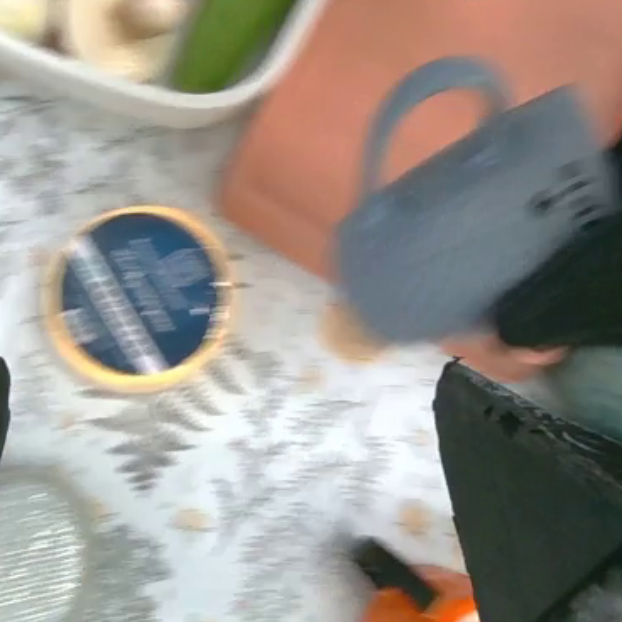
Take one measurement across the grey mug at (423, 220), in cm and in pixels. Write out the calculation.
Physical span ≈ 9.2 cm
Edge pixels: (341, 294), (570, 88)
Span in pixels = √((570 - 341)² + (294 - 88)²) = 308 px
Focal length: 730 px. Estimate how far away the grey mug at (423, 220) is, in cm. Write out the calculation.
Distance from the camera = focal length · physical span / span in pixels = 730 · 9.2 / 308 = 21.8 cm
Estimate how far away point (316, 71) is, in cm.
48.2
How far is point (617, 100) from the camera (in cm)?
50.6
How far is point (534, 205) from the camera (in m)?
0.205
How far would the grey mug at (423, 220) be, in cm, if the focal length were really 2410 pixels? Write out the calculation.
Distance from the camera = focal length · physical span / span in pixels = 2410 · 9.2 / 308 = 72.0 cm
